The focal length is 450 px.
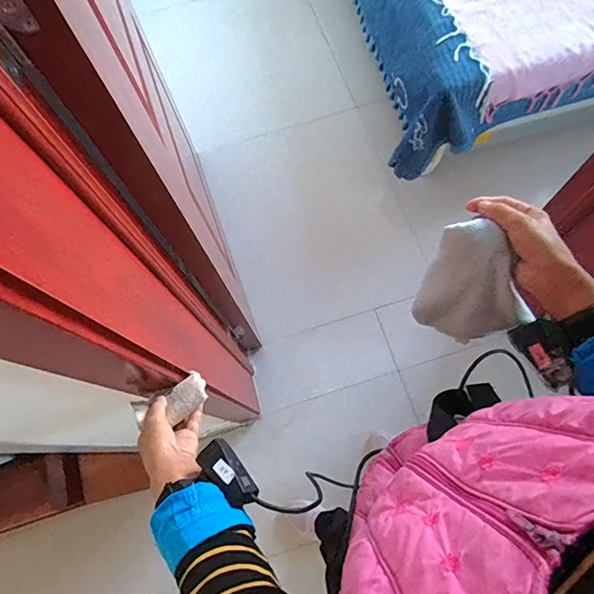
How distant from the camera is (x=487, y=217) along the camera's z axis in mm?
498

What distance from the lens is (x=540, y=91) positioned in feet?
4.37

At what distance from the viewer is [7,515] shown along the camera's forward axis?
84.3cm

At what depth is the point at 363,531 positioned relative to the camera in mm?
315

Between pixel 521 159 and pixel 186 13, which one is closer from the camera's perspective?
pixel 521 159

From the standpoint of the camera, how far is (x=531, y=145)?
59.74 inches

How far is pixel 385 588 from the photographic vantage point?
25.2cm

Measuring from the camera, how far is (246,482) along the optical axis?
0.45m

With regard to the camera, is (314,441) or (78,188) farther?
(314,441)

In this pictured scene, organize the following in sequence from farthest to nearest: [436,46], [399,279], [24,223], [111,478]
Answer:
[399,279] > [436,46] > [111,478] > [24,223]

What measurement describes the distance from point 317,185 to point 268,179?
189 millimetres

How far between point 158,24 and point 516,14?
126.4cm

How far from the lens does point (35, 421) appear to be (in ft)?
2.18

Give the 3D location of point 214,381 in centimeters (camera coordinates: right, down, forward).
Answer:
(-15.1, 15.5, 81.2)

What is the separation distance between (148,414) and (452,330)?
15.09 inches

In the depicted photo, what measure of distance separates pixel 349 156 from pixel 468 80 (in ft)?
1.73

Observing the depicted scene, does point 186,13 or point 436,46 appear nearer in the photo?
point 436,46

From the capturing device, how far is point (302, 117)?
170.2 cm

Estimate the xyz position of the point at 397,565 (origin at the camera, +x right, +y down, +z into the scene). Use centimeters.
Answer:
(5.9, 15.7, 26.0)

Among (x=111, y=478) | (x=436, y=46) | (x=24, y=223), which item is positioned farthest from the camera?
(x=436, y=46)

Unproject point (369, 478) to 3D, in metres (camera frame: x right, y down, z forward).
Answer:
(0.074, 0.187, 0.458)

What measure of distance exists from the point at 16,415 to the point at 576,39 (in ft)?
5.24

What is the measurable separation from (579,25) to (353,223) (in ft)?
2.86
